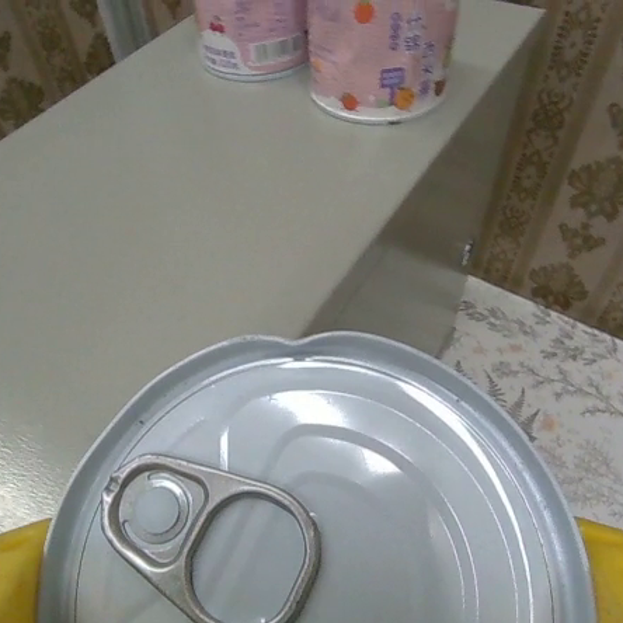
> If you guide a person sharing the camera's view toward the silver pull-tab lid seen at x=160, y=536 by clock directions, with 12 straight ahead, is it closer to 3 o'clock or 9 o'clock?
9 o'clock
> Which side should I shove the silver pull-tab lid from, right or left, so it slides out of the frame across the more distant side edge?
Left
